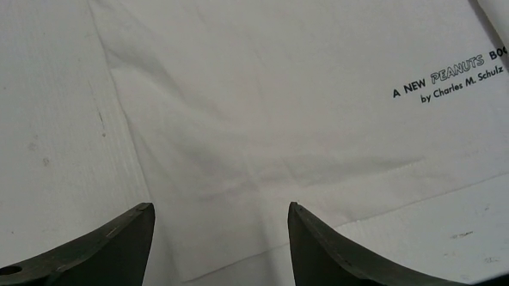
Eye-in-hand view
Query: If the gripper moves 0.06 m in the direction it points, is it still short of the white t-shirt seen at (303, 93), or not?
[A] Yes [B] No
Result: [A]
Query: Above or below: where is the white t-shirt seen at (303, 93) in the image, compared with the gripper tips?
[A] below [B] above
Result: [B]
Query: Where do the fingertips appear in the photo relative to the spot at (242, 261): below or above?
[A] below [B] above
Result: [B]
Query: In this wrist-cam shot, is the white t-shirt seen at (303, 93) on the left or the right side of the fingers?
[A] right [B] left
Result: [A]
